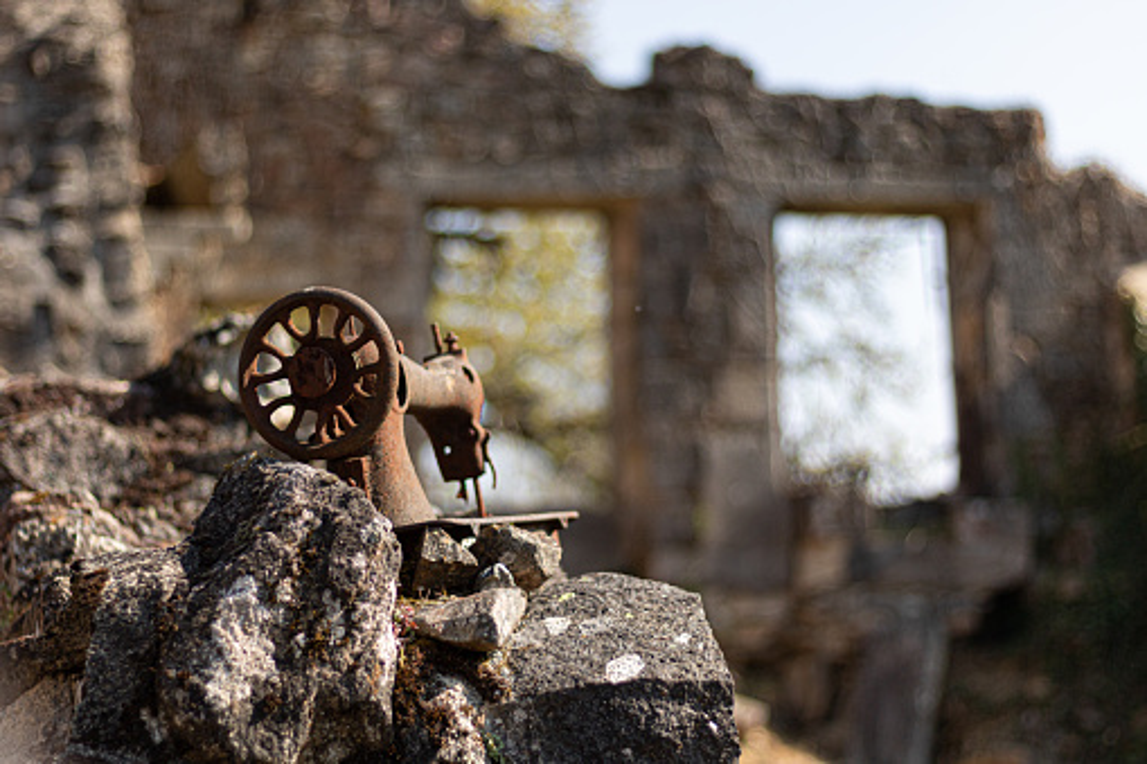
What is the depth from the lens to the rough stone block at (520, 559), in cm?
245.5
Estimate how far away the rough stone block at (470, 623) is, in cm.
215.6
